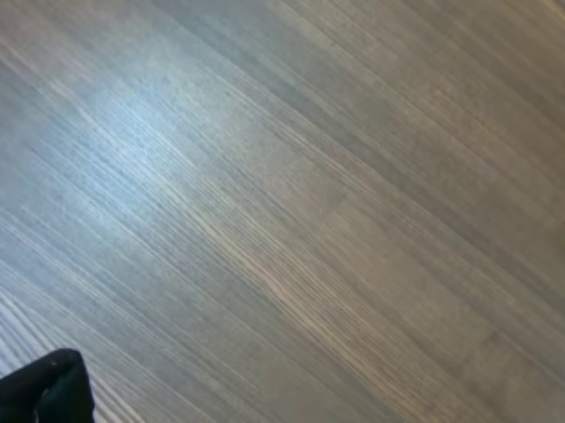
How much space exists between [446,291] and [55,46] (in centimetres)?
37.1

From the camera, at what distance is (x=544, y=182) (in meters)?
0.49

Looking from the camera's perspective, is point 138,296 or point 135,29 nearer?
point 138,296

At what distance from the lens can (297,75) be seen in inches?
19.68

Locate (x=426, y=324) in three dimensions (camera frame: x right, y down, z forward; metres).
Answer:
(0.116, 0.091, 0.471)

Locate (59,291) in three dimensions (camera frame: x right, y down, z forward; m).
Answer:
(-0.159, 0.057, 0.466)

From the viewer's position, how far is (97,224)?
47.5 cm

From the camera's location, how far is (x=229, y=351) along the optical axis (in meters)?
0.46

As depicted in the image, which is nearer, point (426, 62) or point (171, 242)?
point (171, 242)

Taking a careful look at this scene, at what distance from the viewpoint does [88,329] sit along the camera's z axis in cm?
46.2

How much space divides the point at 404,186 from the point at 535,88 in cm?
15.9

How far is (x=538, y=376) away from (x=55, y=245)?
39.2cm

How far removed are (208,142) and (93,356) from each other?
17.9 cm

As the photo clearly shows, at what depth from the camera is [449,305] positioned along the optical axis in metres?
0.47

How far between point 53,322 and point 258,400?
0.16 metres

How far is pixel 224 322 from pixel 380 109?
0.21m

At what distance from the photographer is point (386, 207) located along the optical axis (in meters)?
0.48

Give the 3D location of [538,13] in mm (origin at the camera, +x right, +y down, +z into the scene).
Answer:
(243, -189, 521)

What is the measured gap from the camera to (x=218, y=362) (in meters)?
0.46

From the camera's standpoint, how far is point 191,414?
17.93 inches
